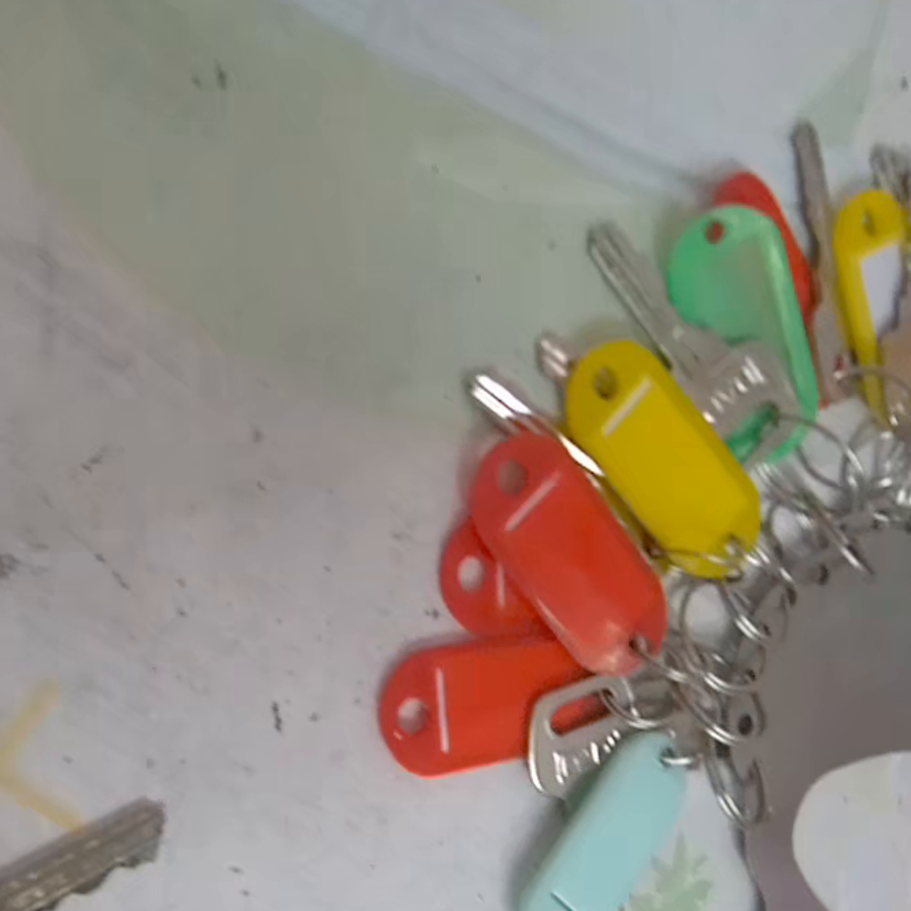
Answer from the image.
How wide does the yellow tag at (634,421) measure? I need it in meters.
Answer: 0.022 m
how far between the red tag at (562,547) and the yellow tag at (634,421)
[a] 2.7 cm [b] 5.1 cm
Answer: a
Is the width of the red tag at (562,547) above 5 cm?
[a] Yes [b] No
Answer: b
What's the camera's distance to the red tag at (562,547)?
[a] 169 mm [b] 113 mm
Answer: a
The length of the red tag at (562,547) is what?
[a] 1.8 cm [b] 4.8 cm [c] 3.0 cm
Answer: b
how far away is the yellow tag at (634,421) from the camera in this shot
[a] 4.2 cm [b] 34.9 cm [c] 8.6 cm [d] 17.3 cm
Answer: d
